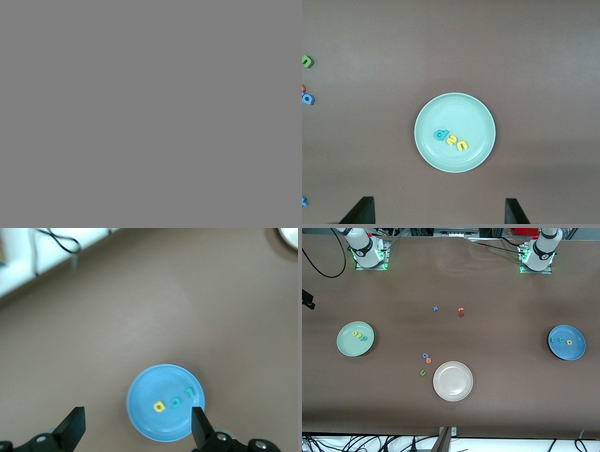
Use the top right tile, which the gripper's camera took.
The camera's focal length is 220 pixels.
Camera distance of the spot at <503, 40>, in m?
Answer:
0.543 m
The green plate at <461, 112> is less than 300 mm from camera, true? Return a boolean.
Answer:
false
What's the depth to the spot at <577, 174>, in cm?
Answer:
56.2 cm
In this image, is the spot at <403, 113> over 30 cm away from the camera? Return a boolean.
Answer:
true
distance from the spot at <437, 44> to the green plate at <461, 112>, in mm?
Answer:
177 mm
